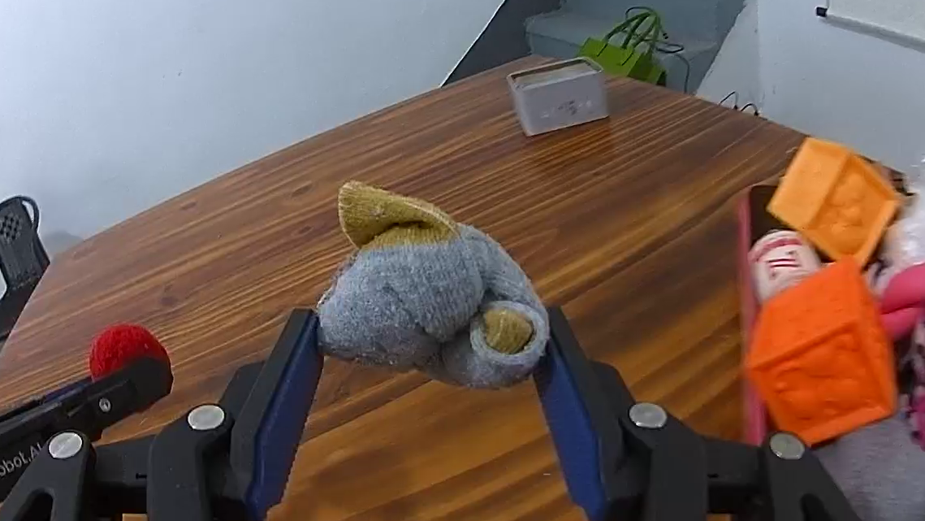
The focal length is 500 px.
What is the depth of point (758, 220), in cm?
24.6
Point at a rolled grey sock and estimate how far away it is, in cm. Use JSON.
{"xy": [425, 316], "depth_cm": 9.7}
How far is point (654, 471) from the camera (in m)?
0.06
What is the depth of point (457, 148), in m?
0.61
